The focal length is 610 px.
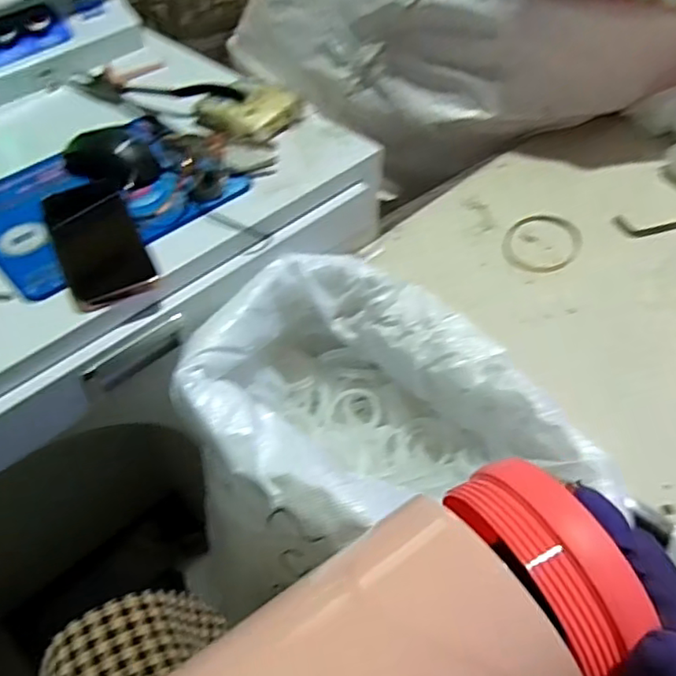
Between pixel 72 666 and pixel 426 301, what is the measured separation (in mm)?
469

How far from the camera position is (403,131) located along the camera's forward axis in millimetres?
874

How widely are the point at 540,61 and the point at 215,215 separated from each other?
1.576 feet

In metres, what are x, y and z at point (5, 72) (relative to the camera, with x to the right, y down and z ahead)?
(-0.395, -0.309, 0.729)

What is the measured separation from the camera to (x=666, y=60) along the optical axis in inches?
32.35

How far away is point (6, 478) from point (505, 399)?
28.09 inches

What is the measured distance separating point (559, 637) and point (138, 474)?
0.887 metres

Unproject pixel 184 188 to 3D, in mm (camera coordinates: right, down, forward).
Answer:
(-153, -143, 606)

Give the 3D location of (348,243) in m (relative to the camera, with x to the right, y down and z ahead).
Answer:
(0.008, -0.102, 0.705)

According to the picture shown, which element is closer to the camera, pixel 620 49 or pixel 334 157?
pixel 334 157

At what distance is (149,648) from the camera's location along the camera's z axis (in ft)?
1.277

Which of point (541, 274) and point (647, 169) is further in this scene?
point (647, 169)

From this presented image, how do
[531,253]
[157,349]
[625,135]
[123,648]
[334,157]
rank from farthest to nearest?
[625,135]
[531,253]
[334,157]
[157,349]
[123,648]

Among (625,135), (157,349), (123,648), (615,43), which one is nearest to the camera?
(123,648)

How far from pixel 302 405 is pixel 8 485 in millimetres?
499

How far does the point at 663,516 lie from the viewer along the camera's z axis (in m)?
0.513

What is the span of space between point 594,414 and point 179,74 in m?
0.638

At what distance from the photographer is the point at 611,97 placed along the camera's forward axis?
852 millimetres

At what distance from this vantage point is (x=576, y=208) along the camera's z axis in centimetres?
77.4

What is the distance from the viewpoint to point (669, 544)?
1.633 feet

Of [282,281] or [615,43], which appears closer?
[282,281]

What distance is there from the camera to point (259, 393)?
0.608 m

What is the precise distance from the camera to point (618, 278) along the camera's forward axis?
70.0 centimetres
